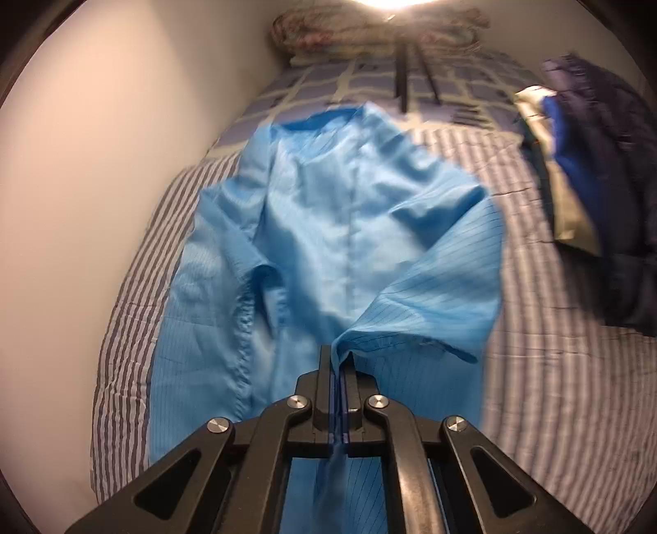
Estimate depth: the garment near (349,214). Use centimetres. 28.3
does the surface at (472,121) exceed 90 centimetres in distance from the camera No
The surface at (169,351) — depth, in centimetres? 24.9
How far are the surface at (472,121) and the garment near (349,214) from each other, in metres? 0.363
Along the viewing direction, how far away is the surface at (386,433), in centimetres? 6.8
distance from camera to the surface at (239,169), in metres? 0.361
